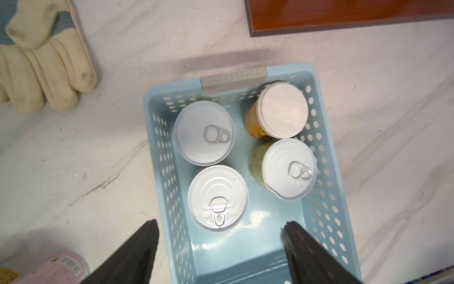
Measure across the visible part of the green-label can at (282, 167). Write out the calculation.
Real size ≈ 7.3 cm
Opposite edges: (269, 190), (299, 141)
Size in pixels = √((299 - 269)² + (190 - 141)²) = 57 px
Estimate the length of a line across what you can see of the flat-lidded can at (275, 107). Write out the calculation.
Real size ≈ 6.5 cm
Opposite edges: (275, 82), (276, 138)
Size in pixels = √((276 - 275)² + (138 - 82)²) = 56 px
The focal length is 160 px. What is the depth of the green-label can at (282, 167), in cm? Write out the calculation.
Depth = focal length · real size / size in pixels = 160 · 7.3 / 57 = 20.5 cm
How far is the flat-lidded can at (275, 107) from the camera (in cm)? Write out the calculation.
Depth = focal length · real size / size in pixels = 160 · 6.5 / 56 = 18.6 cm
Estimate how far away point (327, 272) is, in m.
0.062
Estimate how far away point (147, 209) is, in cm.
24.3
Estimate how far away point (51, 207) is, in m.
0.227
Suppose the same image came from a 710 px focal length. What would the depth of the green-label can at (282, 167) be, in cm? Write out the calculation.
Depth = focal length · real size / size in pixels = 710 · 7.3 / 57 = 90.9 cm
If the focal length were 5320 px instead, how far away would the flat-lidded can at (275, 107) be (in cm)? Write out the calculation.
Depth = focal length · real size / size in pixels = 5320 · 6.5 / 56 = 617.5 cm
